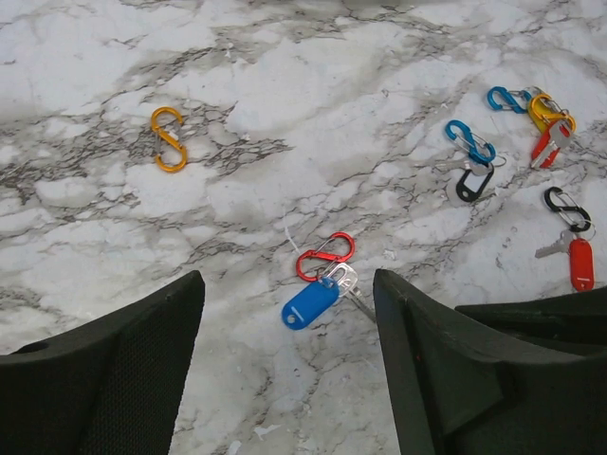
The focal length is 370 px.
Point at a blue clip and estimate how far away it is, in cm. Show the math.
Position in the image: (470, 137)
Opposite edges: (446, 125), (491, 159)
Size in pixels = √((491 − 446)² + (159 − 125)²) = 56 px
Physical size ≈ 5.1 cm
Depth = focal length × physical size / size in pixels = 370 × 5.1 / 56 = 33.7 cm
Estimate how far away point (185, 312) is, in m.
0.12
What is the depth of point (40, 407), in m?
0.06
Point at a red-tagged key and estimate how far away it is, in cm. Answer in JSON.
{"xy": [580, 250], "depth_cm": 33.1}
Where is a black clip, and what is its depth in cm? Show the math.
Position in the image: (570, 206)
Opposite edges: (547, 189), (587, 230)
Size in pixels = √((587 − 547)² + (230 − 189)²) = 57 px
Physical size ≈ 5.3 cm
Depth = focal length × physical size / size in pixels = 370 × 5.3 / 57 = 34.4 cm
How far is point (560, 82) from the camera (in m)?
0.37
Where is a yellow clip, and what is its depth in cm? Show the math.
Position in the image: (544, 111)
Opposite edges: (539, 129), (559, 108)
Size in pixels = √((559 − 539)² + (129 − 108)²) = 29 px
Physical size ≈ 2.8 cm
Depth = focal length × physical size / size in pixels = 370 × 2.8 / 29 = 35.7 cm
